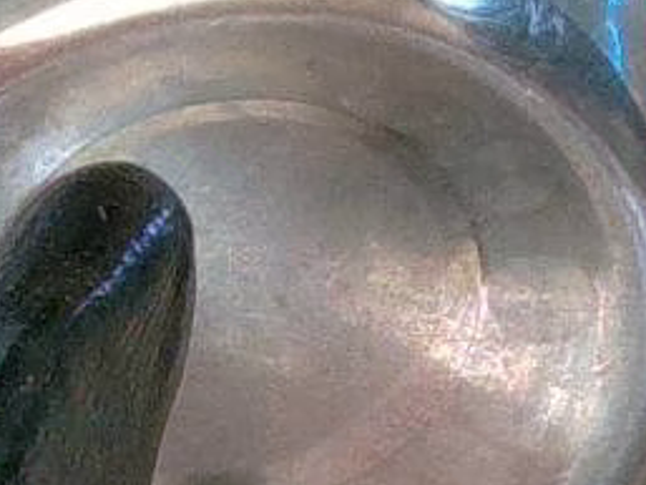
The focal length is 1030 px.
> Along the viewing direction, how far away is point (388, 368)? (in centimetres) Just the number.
14
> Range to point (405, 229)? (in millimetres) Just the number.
158
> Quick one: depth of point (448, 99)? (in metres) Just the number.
0.17
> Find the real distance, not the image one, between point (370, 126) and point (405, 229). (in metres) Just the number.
0.02
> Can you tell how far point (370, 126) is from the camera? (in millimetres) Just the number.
172
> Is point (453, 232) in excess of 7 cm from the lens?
yes
